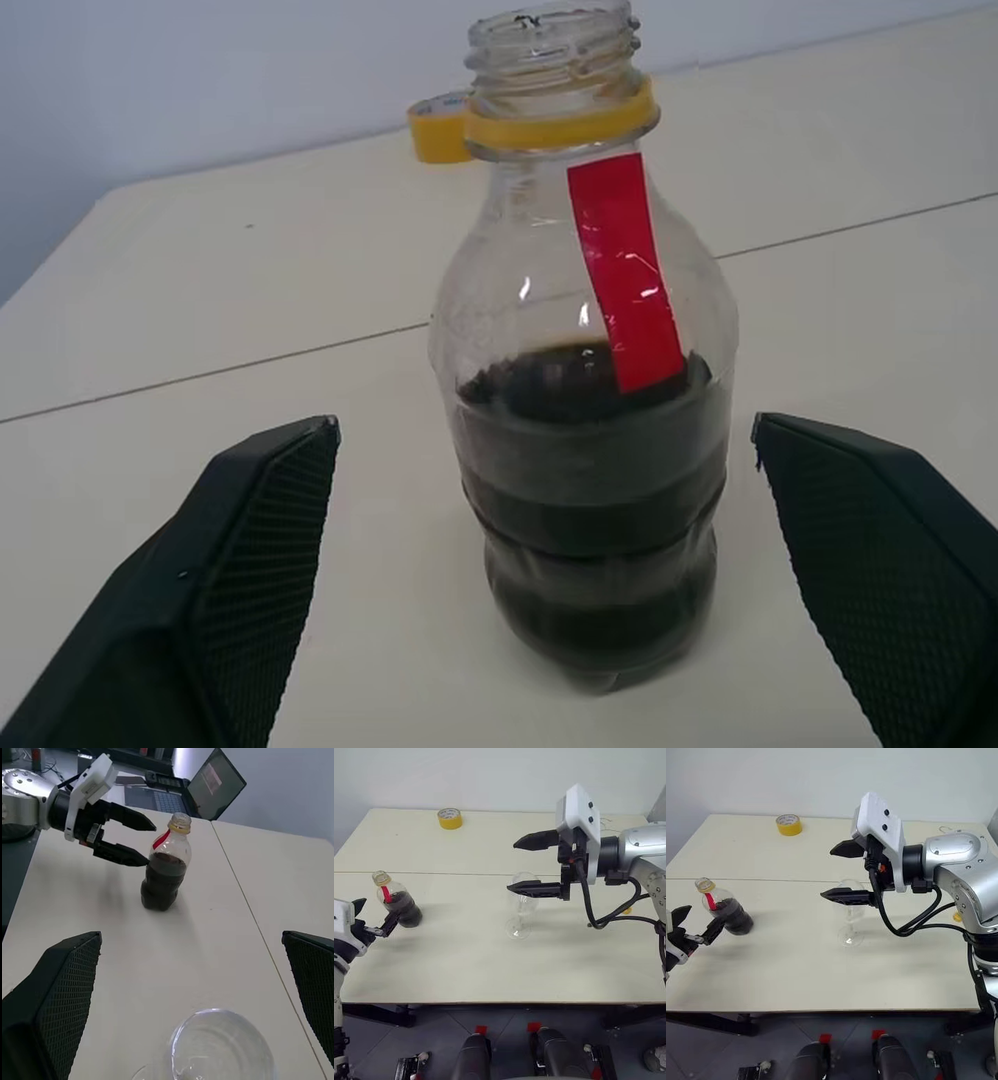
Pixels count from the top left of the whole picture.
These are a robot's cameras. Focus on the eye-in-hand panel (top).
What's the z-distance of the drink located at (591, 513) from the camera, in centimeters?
13.0
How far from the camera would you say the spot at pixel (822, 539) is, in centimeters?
8.3
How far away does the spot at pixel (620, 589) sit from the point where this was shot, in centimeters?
14.8
